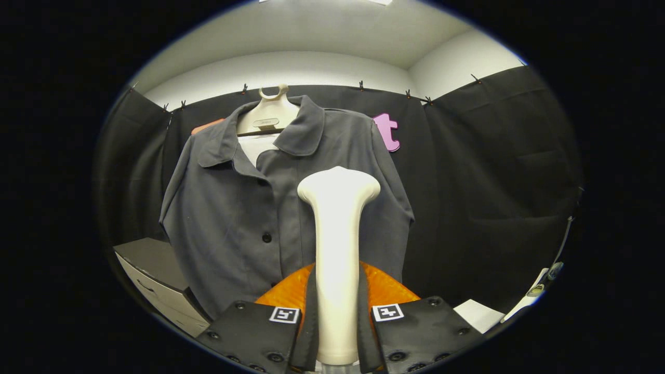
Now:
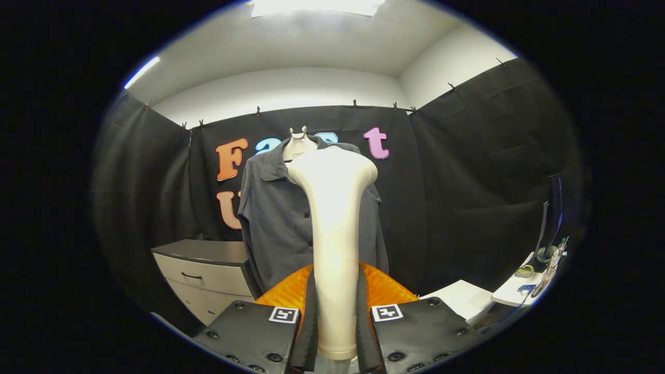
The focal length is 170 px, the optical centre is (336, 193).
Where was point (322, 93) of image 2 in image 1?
[324, 74]
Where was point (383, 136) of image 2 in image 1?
[394, 124]
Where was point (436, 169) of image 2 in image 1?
[453, 169]
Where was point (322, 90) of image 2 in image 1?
[323, 71]
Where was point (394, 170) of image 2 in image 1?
[405, 164]
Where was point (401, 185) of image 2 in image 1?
[411, 186]
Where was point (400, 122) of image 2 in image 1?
[414, 111]
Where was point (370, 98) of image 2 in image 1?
[379, 83]
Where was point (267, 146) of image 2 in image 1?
hidden
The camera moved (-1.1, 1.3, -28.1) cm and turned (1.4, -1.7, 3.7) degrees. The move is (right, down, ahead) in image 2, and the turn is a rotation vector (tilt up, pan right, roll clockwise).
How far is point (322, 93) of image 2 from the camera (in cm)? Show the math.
Same point in image 1: (324, 74)
Lens distortion: too large to triangulate
Depth by eye ≈ 144.8 cm
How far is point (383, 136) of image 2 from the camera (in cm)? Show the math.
Same point in image 1: (394, 124)
Lens distortion: too large to triangulate
Depth by eye ≈ 129.5 cm
